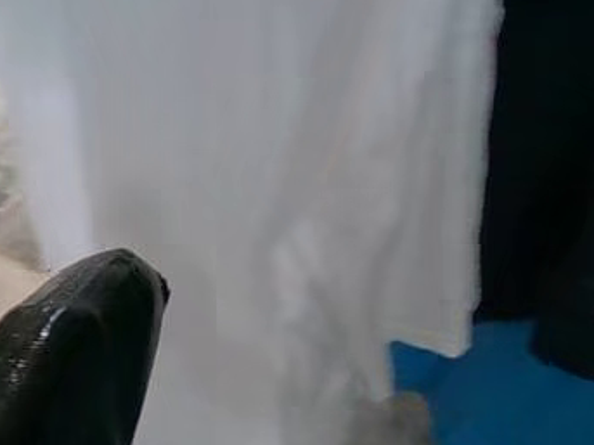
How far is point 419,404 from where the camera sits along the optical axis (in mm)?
907

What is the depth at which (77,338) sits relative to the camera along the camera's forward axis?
73 mm

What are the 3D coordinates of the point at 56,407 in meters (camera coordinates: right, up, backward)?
(-0.023, -0.018, -0.067)

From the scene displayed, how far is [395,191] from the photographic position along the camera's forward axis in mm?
357

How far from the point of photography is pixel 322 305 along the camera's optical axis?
0.44 meters

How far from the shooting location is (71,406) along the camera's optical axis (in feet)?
0.23

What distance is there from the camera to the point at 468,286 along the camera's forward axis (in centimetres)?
37.9

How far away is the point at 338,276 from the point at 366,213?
53 mm

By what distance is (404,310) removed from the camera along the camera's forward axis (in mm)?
408

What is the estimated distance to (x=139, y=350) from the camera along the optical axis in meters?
0.09

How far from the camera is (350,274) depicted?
1.332 feet

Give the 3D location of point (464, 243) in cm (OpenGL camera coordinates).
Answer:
(8.8, -1.1, -36.6)

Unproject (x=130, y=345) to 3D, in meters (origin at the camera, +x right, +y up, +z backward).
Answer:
(-0.020, -0.015, -0.086)
